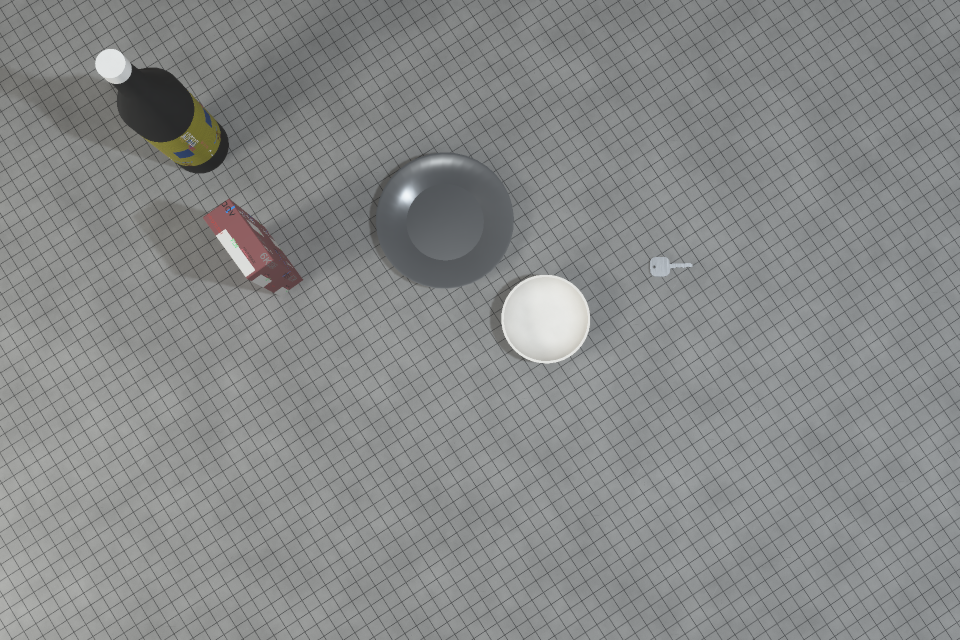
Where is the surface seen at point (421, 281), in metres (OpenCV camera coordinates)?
(-0.075, -0.049, 1.195)

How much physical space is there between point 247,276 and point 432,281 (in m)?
0.256

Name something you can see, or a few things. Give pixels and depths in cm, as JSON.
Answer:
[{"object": "bottle", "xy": [165, 113], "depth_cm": 102.2}, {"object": "key", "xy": [664, 266], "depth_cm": 121.1}]

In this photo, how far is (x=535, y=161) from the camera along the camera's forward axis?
1225 mm

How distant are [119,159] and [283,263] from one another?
30.1 cm

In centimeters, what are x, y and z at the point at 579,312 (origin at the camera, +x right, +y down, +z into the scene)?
(12.8, -1.0, 119.5)

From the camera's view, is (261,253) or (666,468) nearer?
(261,253)

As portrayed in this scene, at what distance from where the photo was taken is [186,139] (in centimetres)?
109.1

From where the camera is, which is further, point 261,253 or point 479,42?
point 479,42

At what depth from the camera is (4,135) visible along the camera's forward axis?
122.6cm

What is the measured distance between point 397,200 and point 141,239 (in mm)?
339

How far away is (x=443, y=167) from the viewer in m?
1.212

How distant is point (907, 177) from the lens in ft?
4.019

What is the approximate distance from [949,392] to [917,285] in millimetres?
144

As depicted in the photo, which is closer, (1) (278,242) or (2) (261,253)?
(2) (261,253)

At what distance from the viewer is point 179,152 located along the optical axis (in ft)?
3.671

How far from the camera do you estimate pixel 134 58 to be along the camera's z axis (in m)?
1.235

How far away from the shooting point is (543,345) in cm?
120.0
